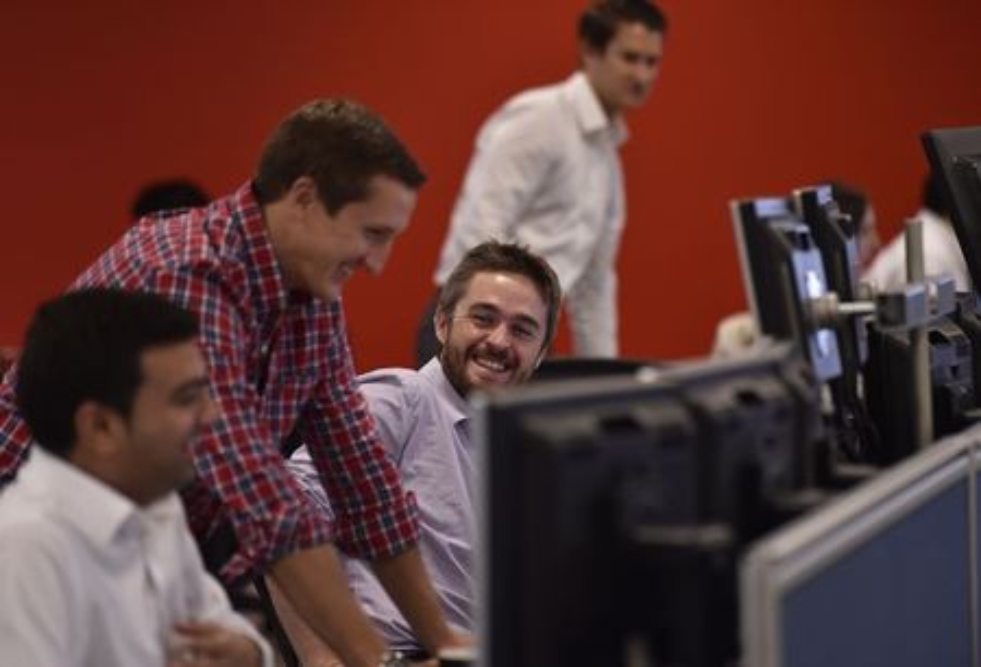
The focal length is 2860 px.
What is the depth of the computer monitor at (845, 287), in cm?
355.4
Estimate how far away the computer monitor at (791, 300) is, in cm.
308.6
